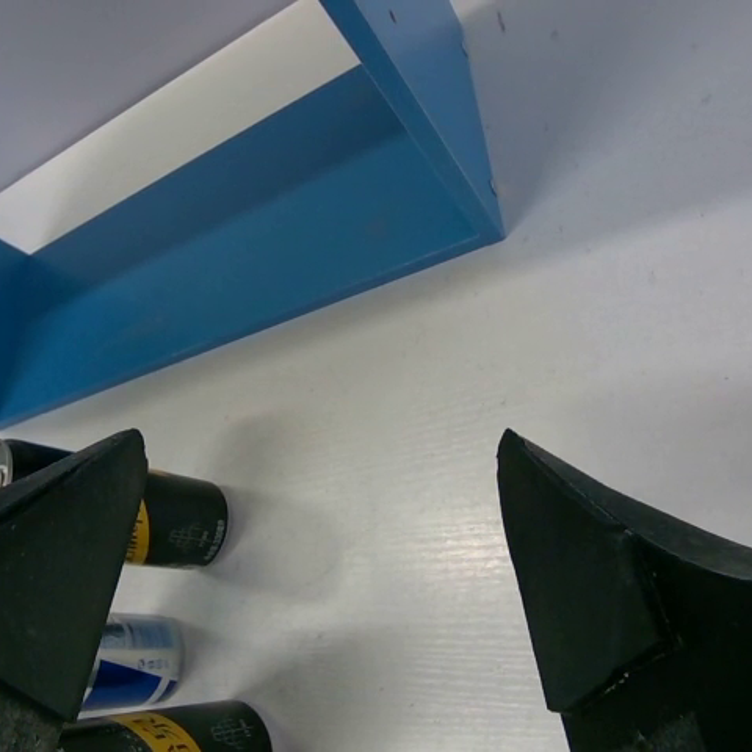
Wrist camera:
Question: Horizontal alignment with the slim can located at [213, 727] requires moving which way, left or right?
Answer: Left

